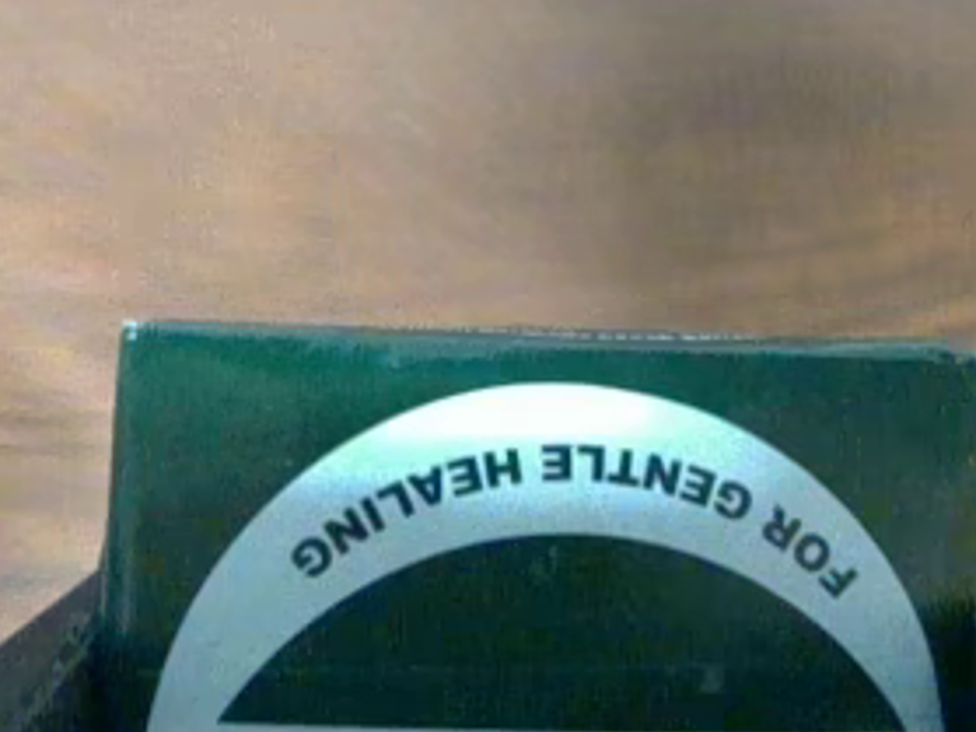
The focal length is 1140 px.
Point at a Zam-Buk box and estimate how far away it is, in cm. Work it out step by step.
Position in the image: (536, 604)
Endpoints: (104, 601), (968, 616)
Span in the image = √((968 − 104)² + (616 − 601)²) = 864 px
Physical span ≈ 5.9 cm
Depth = focal length × physical span ÷ span in the image = 1140 × 5.9 ÷ 864 = 7.8 cm
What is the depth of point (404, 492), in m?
0.075
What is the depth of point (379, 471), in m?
0.076
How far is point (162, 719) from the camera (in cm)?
7.4
